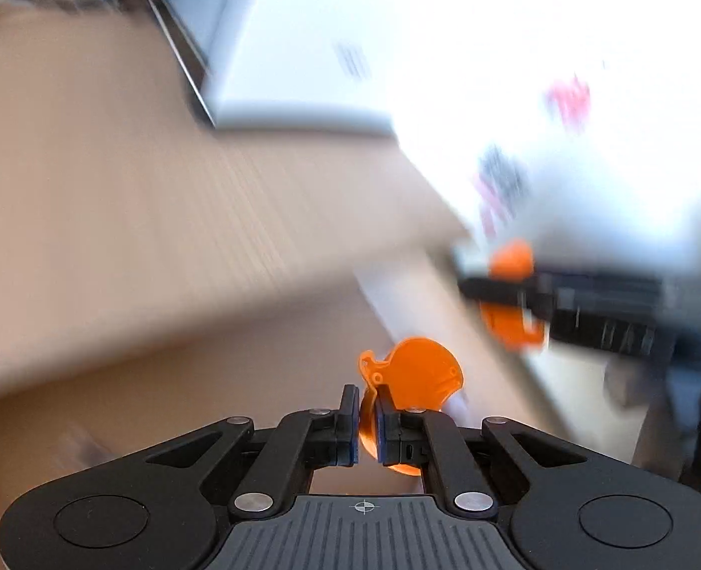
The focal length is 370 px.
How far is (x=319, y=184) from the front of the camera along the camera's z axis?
324 mm

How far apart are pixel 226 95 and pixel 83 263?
157 millimetres

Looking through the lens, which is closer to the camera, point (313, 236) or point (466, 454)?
point (466, 454)

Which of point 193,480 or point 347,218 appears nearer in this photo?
point 193,480

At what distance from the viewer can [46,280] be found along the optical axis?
191 mm

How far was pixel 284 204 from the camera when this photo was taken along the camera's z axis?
29.9 centimetres

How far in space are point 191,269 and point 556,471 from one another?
0.235 meters

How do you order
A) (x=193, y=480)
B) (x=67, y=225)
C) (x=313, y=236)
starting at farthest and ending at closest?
(x=313, y=236), (x=67, y=225), (x=193, y=480)

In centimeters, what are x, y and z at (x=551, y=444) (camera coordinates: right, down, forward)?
(4.8, 3.8, 7.7)

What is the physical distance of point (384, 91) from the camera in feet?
1.024

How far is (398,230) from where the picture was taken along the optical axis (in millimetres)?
332

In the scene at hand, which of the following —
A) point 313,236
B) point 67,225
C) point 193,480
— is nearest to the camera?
point 193,480

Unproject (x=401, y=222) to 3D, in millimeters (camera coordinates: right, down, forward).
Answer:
(45, -55, 338)

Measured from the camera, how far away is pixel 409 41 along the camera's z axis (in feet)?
0.866

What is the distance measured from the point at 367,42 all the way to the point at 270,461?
28.9 cm

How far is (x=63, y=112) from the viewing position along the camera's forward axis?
25.5cm

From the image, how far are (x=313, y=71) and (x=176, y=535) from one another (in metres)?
0.300

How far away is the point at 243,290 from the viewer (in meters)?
0.248

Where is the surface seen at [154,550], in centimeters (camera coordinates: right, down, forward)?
(-3.2, 4.1, 4.4)

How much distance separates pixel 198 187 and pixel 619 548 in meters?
0.308

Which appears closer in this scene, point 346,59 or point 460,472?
point 460,472

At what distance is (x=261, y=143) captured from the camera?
32.3 centimetres

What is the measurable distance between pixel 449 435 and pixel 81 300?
0.734 ft
